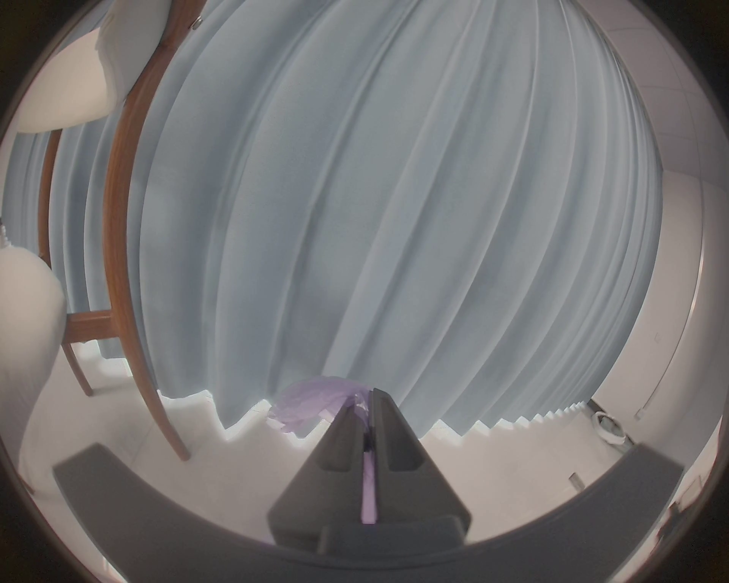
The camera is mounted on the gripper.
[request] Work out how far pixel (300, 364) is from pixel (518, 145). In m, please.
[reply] 0.618 meters
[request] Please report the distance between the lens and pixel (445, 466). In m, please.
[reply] 0.480 meters
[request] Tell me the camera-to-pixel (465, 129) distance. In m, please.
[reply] 0.306 meters
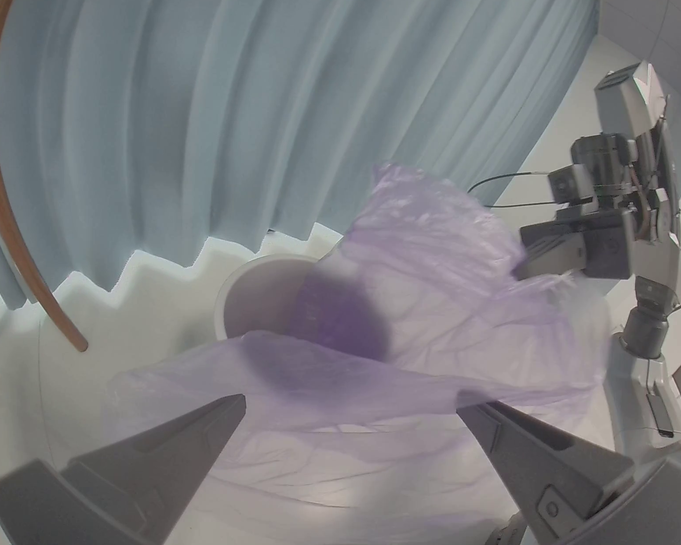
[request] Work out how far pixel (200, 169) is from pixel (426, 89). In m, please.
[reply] 0.649 meters
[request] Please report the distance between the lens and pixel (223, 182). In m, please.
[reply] 0.493 meters
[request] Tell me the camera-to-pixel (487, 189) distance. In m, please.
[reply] 1.626 meters
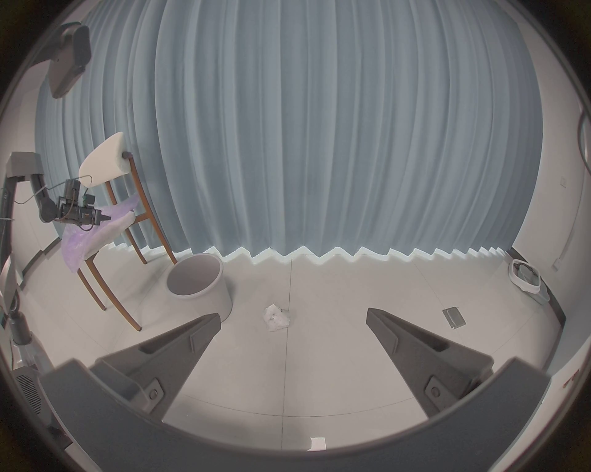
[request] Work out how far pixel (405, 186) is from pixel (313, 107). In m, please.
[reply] 0.560 meters
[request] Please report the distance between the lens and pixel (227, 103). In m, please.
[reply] 0.517 meters
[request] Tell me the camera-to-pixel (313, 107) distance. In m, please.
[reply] 0.546 meters
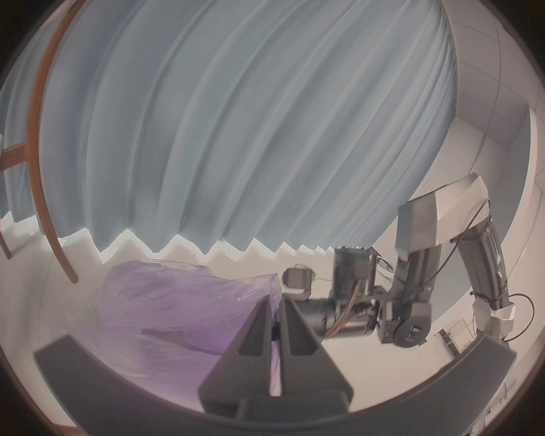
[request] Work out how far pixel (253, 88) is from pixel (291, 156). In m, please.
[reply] 0.249 meters
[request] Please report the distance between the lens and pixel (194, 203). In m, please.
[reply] 0.487 meters
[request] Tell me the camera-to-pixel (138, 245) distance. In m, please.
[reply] 0.428 meters
